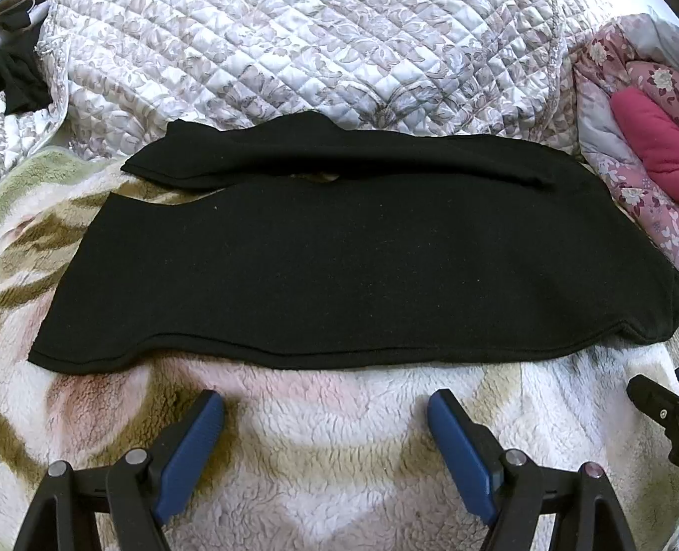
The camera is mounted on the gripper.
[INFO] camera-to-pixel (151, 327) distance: 4.7 inches.
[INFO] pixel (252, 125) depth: 14.2 inches.
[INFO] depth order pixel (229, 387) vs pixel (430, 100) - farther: Pixel (430, 100).
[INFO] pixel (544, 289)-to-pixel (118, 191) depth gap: 2.6 inches.
